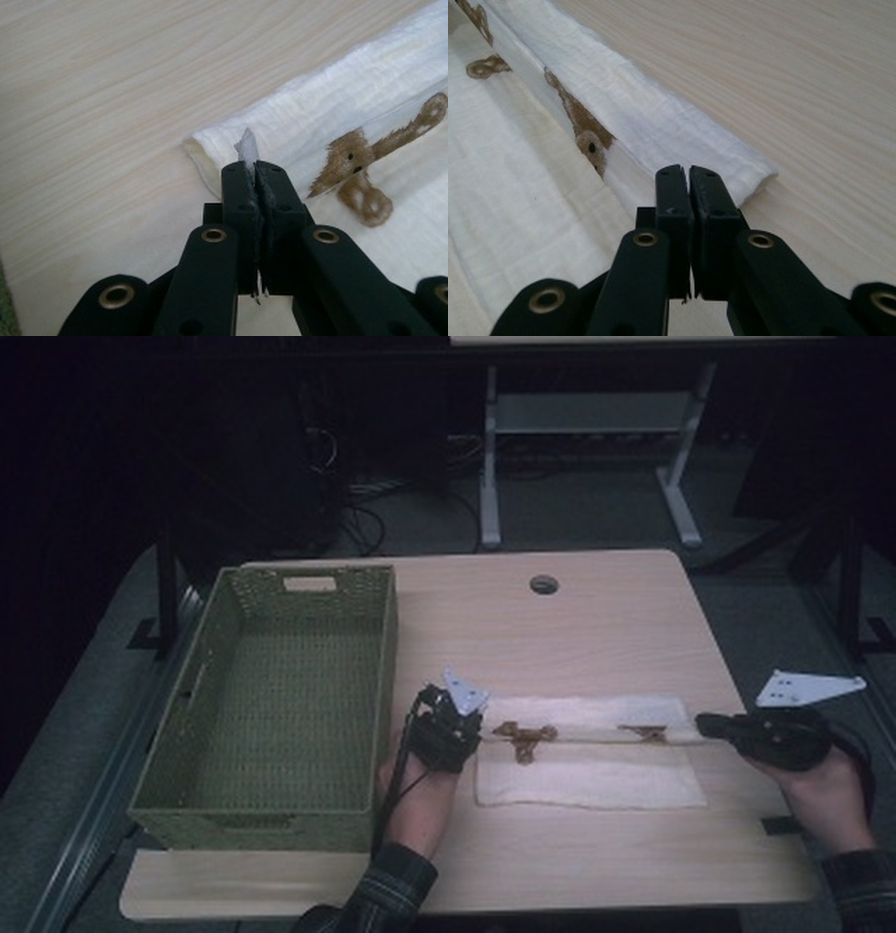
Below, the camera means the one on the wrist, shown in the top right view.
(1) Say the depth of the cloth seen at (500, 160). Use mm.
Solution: 190 millimetres.
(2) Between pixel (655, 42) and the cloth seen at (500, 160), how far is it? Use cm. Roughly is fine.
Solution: 17 centimetres.
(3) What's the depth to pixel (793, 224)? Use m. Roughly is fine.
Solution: 0.18 metres.
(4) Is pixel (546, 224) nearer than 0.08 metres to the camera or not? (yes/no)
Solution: No.
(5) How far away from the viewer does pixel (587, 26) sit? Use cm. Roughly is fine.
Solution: 28 centimetres.
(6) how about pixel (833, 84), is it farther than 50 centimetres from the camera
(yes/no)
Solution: No.
